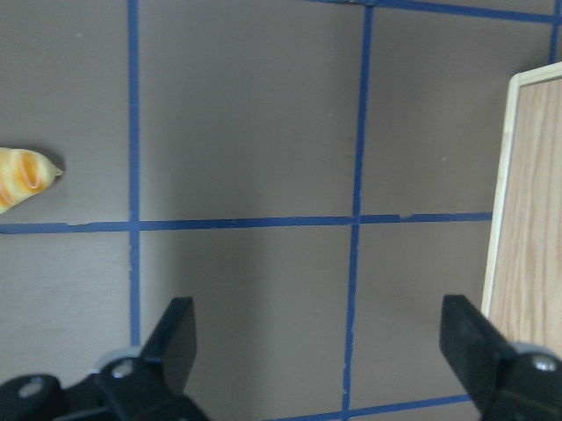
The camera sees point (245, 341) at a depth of 43.4 cm.
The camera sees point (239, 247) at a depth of 42.0 cm.
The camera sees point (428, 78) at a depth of 46.2 cm.
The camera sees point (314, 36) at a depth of 41.8 cm.
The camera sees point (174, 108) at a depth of 38.5 cm.
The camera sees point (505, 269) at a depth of 47.4 cm.
